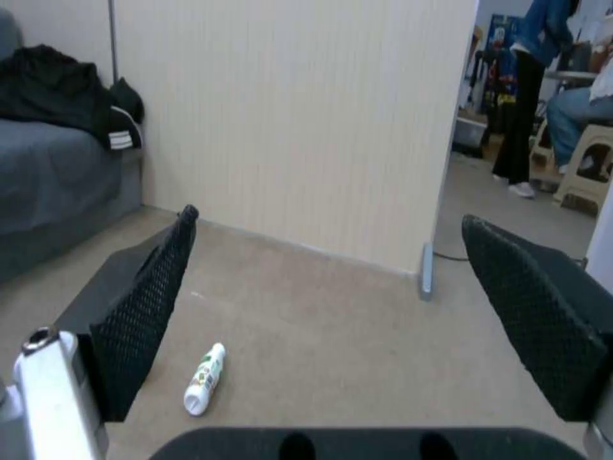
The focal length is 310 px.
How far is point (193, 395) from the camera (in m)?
0.604
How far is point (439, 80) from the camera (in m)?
1.005
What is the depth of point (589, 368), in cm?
6.9
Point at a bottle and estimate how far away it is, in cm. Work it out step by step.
Pixel: (205, 379)
Edge pixels: (194, 373), (217, 384)
Size in the image = √((217 - 194)² + (384 - 373)²) = 25 px
Real size ≈ 5.1 cm
Depth = focal length · real size / size in the image = 310 · 5.1 / 25 = 63.2 cm
